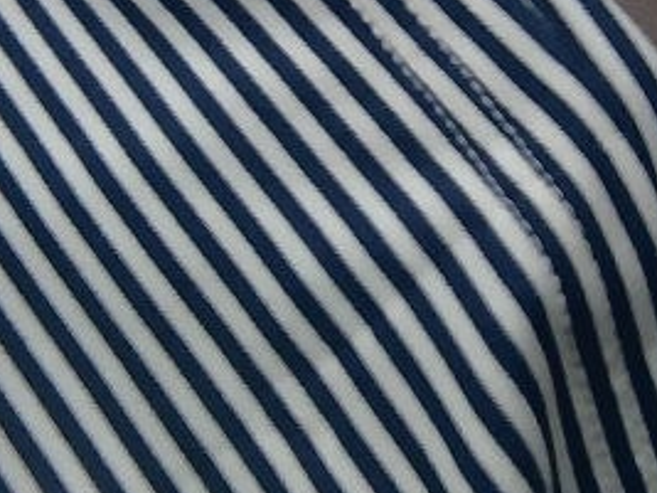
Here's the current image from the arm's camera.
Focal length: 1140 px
[request] Give me the depth of pixel (62,324). (in inches)
[reply] That's 6.9 inches.
[request] What's the distance to pixel (545,390) from the camera position in inches?
[reply] 6.2 inches or so.
[request] In this picture, how far from the camera is pixel (372,136) in inches?
[reply] That's 6.8 inches.
